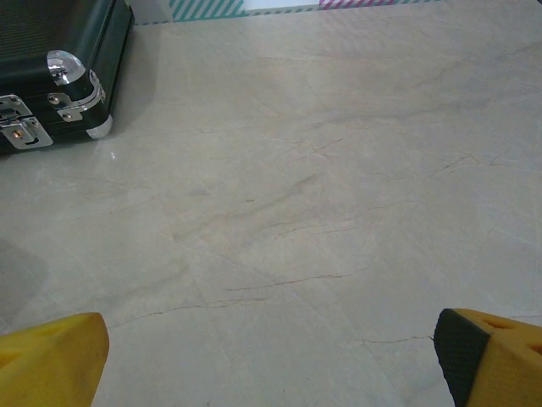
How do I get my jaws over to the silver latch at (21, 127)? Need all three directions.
Left: 16.7 centimeters, then up: 2.1 centimeters, then forward: 15.3 centimeters

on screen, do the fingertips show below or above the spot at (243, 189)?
Below

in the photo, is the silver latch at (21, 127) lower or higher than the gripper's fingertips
Higher

